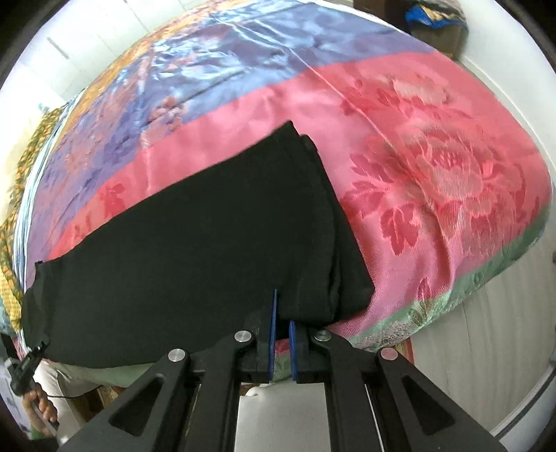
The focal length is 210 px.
Q: Distance of the surface at (242, 216) from the lens?
Options: 433 mm | 249 mm | 143 mm | 83 mm
A: 143 mm
Q: Distance of the surface at (307, 262) from the lens?
Options: 65 mm | 118 mm
A: 118 mm
Q: Distance of the surface at (238, 75) from the lens?
Options: 117 mm | 216 mm | 63 mm
A: 216 mm
